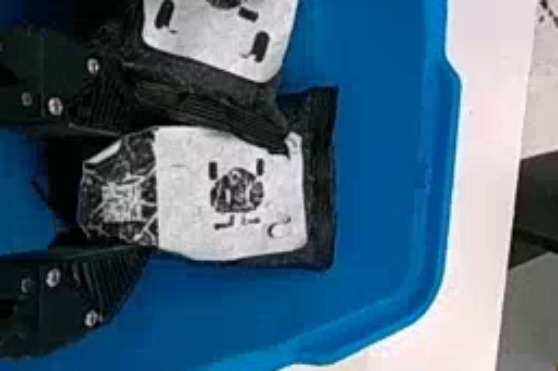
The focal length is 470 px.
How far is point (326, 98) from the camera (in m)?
0.217
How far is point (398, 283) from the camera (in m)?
0.228
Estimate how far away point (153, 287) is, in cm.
21.6
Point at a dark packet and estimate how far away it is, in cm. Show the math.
Location: (189, 192)
Opposite edges: (82, 175), (333, 179)
Span in pixels = sqrt((333 - 82)^2 + (179 - 175)^2) = 251 px
Real span ≈ 10.7 cm
Depth = focal length * real span / span in pixels = 470 * 10.7 / 251 = 20.0 cm
